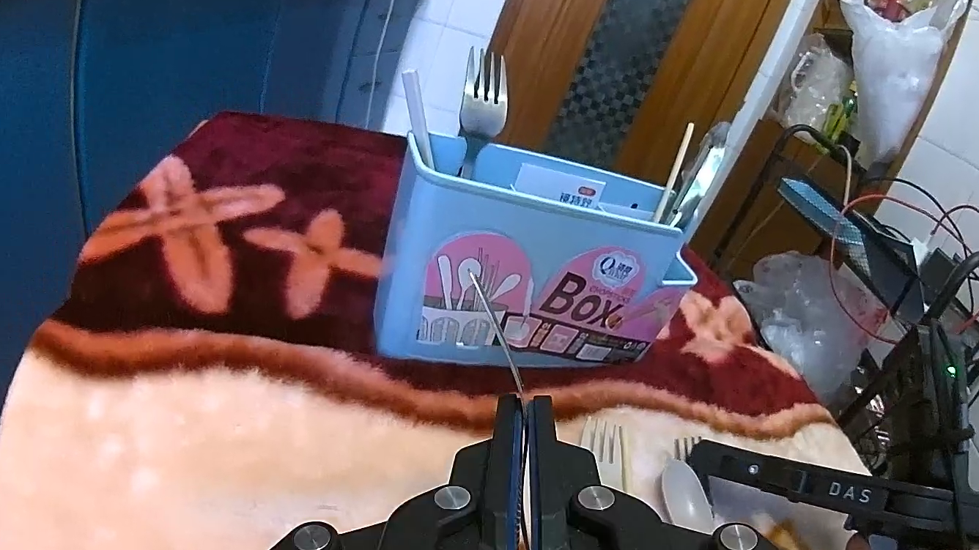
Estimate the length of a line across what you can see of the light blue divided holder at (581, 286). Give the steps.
Real size ≈ 12.2 cm
Opposite edges: (523, 366), (558, 159)
Size in the image = √((558 - 523)² + (366 - 159)²) = 210 px
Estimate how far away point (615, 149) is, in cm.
147.2
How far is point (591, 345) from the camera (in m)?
0.27
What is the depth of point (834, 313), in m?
0.49
